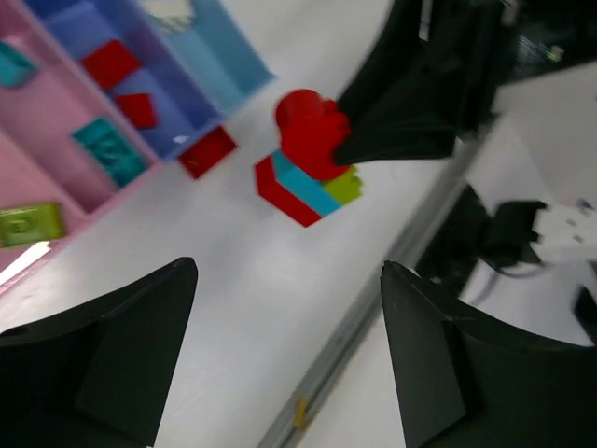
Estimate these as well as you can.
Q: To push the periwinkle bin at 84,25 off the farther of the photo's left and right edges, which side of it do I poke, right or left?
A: left
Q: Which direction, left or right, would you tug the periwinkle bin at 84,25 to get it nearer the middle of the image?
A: right
